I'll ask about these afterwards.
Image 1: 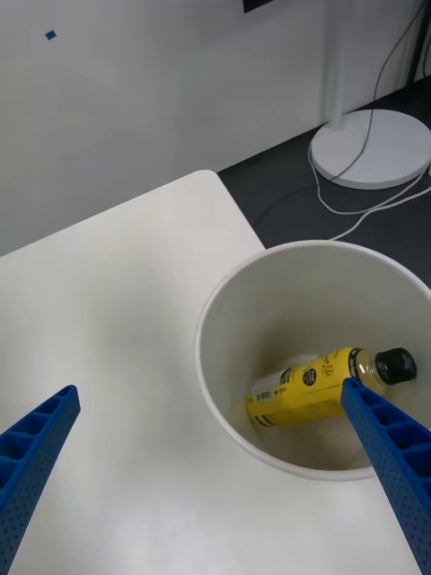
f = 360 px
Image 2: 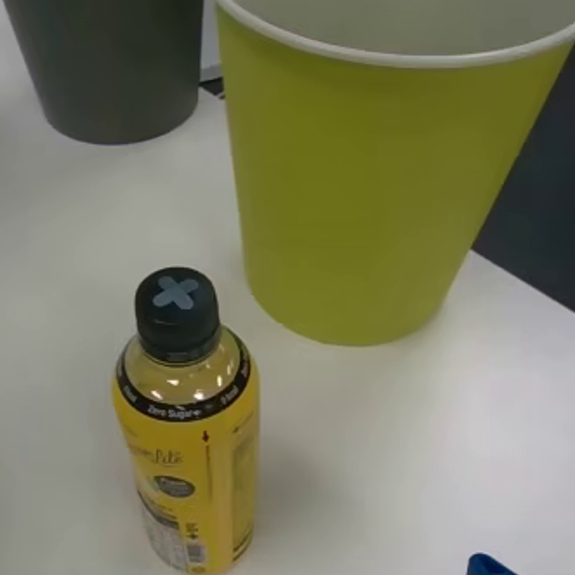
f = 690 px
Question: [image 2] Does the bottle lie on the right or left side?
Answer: Left

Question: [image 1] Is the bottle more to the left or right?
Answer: Right

